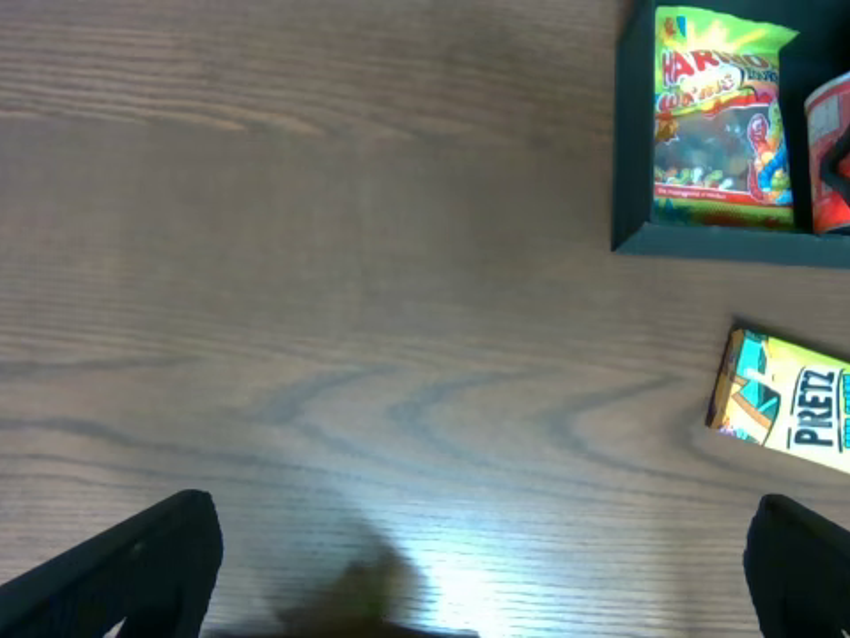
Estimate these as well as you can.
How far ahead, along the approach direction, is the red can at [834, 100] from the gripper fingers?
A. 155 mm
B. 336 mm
B
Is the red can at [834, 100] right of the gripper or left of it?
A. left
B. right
B
